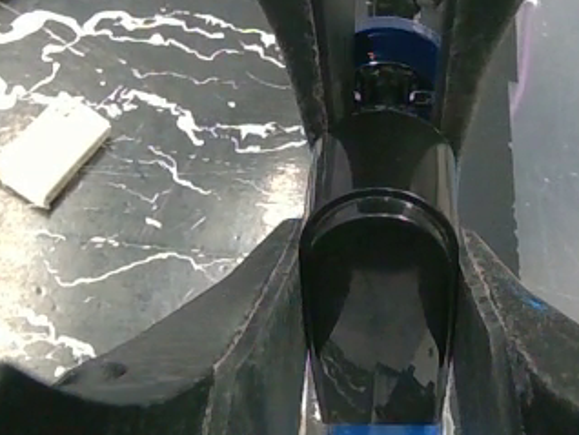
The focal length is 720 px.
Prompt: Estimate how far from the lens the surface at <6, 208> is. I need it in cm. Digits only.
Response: 39.3

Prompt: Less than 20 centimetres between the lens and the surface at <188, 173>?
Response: No

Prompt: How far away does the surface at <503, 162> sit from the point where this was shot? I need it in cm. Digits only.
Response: 47.5

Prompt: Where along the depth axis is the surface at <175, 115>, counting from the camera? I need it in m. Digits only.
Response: 0.429

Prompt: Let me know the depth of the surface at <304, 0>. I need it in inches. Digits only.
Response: 4.4

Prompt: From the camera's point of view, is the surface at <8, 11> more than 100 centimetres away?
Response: No

